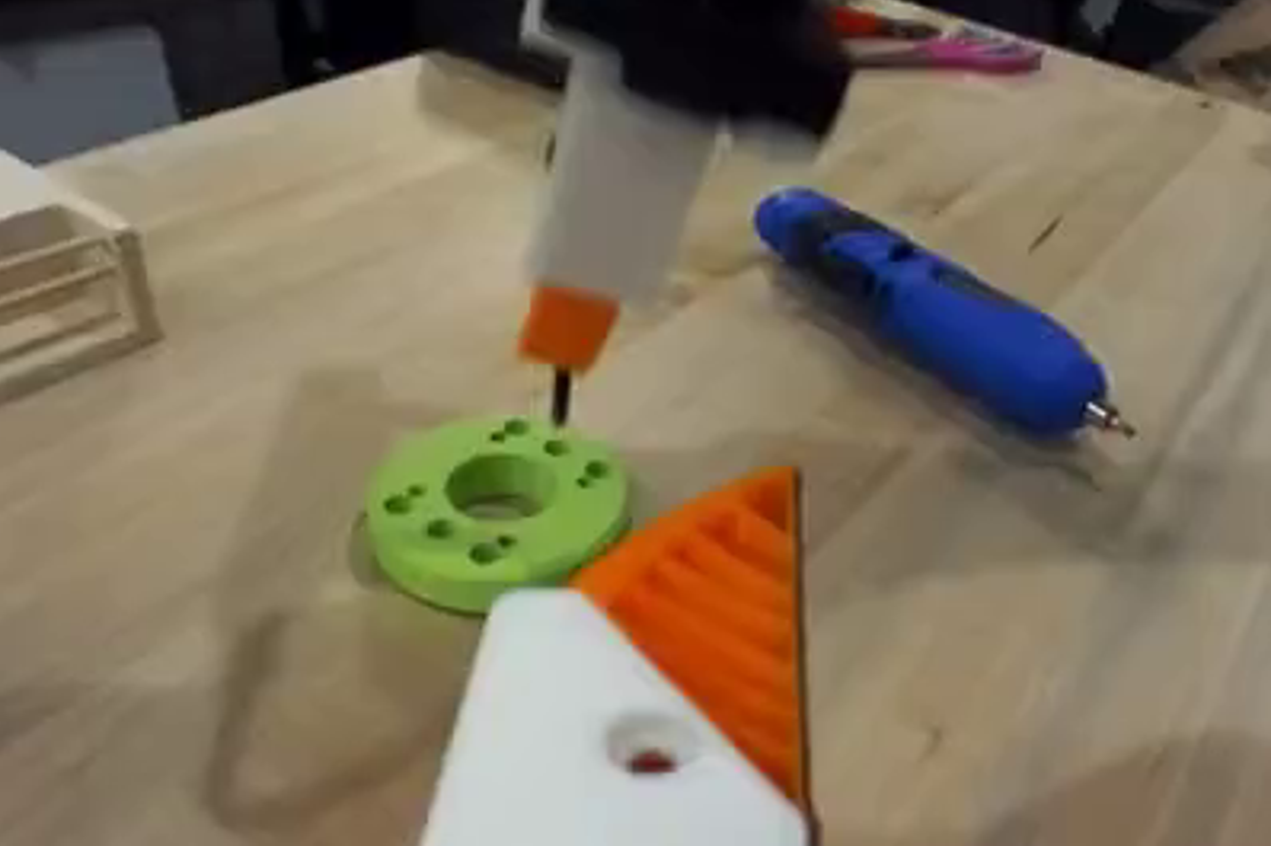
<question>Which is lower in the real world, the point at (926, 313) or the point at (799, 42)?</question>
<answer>The point at (926, 313).</answer>
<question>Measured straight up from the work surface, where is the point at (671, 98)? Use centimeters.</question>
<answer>19.2 cm.</answer>
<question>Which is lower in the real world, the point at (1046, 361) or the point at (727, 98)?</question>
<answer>The point at (1046, 361).</answer>
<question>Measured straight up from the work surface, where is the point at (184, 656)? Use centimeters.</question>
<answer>0.0 cm.</answer>
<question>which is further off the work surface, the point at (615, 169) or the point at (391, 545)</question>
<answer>The point at (615, 169).</answer>
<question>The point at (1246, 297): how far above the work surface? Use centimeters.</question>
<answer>0.0 cm.</answer>
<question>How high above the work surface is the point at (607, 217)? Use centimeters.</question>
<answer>16.4 cm.</answer>
